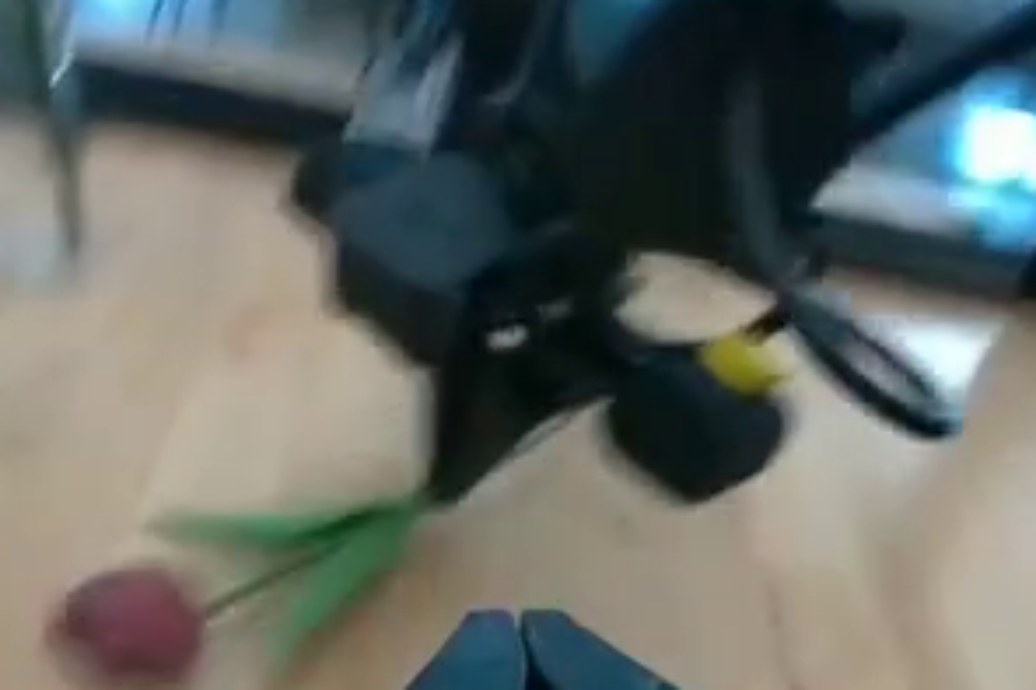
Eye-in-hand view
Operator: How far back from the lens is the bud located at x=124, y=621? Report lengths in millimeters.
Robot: 345 mm
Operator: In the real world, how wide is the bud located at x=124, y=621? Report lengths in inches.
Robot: 1.8 in
